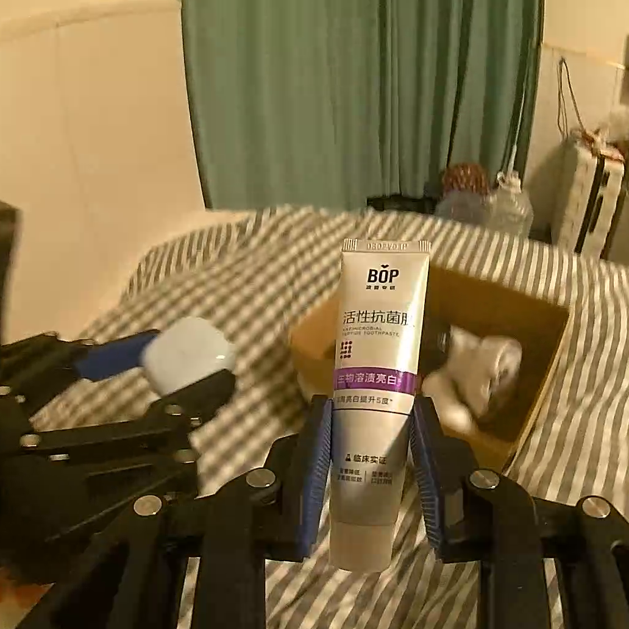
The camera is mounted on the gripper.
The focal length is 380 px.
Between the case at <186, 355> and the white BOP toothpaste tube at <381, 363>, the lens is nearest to the white BOP toothpaste tube.
